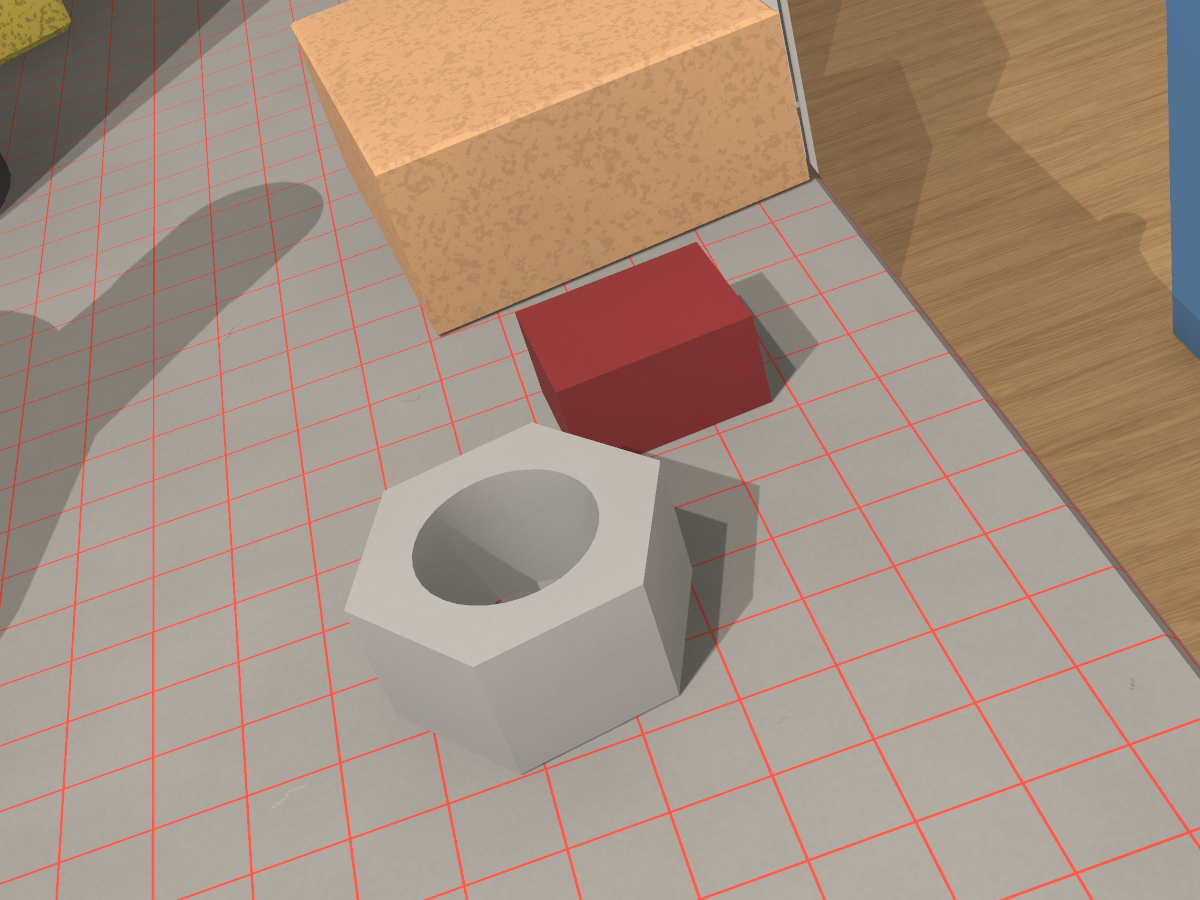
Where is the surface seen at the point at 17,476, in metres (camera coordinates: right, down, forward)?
(-0.103, 0.005, 0.273)

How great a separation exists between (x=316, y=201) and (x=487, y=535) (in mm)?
137

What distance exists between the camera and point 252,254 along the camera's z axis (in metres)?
0.314

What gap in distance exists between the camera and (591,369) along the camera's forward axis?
0.742 feet

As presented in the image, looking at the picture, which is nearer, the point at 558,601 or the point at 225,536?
the point at 558,601

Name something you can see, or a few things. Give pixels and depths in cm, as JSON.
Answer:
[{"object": "nut", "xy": [544, 641], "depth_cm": 18.2}]

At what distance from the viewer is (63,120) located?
39.4 centimetres

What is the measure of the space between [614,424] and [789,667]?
0.169 ft

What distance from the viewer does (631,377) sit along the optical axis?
0.743 ft

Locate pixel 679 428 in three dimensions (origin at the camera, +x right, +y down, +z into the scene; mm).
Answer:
(12, -3, 234)

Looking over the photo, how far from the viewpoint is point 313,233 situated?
31.5 centimetres

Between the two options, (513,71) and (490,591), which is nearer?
(490,591)

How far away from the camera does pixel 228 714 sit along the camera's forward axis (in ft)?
0.702

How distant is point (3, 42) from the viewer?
433mm

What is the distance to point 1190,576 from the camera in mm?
1296

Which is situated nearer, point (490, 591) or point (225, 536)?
point (490, 591)

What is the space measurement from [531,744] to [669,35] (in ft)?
0.429

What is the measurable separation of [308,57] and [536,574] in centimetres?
13.1
